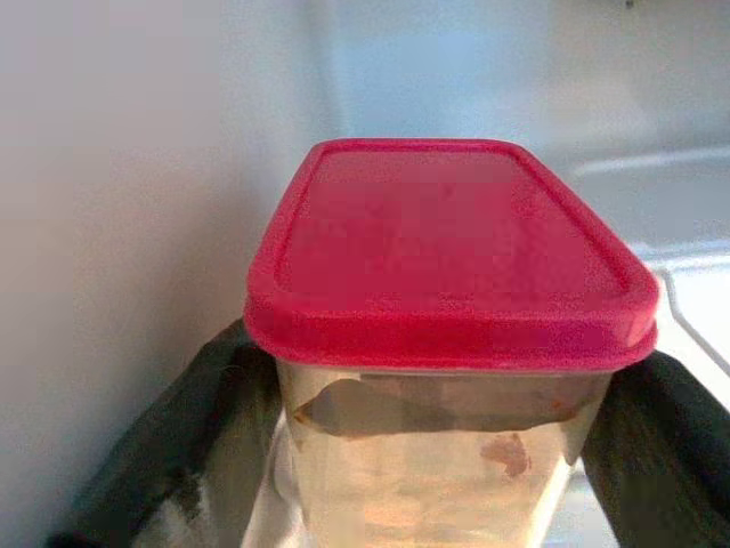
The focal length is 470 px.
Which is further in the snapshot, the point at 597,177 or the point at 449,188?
the point at 597,177

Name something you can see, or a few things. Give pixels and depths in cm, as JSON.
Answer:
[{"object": "red lid", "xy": [451, 244], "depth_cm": 8.0}]

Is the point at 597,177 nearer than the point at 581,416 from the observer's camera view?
No

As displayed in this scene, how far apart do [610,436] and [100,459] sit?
78mm

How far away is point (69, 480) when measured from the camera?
0.062 meters

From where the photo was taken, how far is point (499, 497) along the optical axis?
0.280 feet

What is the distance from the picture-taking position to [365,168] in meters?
0.108

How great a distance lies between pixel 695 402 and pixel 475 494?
0.132 ft

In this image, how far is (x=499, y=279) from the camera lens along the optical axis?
0.070 m

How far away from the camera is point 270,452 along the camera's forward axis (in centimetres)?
8.4

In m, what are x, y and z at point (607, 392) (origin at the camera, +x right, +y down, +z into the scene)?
(0.040, 0.020, 0.077)

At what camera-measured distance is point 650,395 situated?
6.9cm

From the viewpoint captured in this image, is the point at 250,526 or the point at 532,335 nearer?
the point at 532,335

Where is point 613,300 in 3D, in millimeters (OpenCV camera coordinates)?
(34, 4, 64)

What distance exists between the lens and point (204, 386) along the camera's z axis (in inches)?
2.67

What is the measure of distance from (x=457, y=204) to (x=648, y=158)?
258mm

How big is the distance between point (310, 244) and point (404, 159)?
0.154 ft

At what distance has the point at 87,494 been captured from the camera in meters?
0.057
